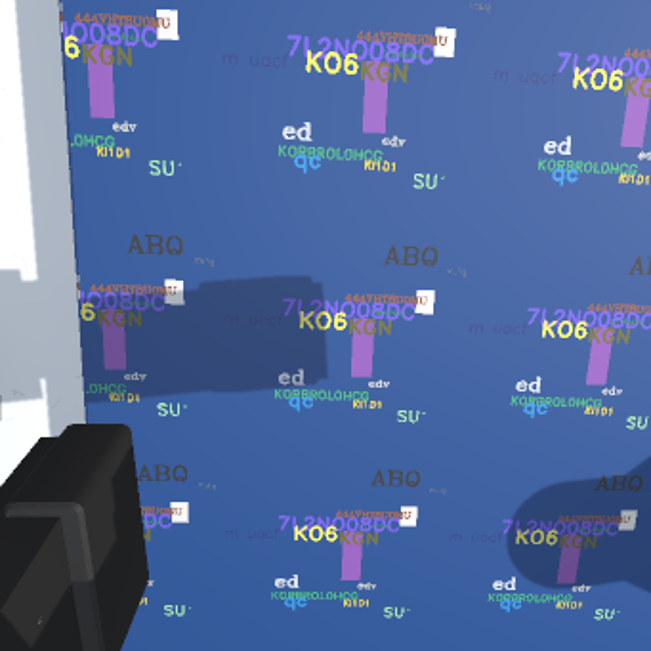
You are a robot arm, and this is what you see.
1. What is the depth value of the book seen at 405,346, in inches?
7.2
2. Quick one: depth of the surface at 90,197, in inches?
6.8
3. Estimate, in the real 3D scene, the distance from the surface at 590,161 to the book seen at 405,346. Use inches.
2.4
4. Please report the distance between the lens and the surface at 384,426. Use inches.
7.5
5. What is the depth value of the surface at 361,146, in inches?
6.6
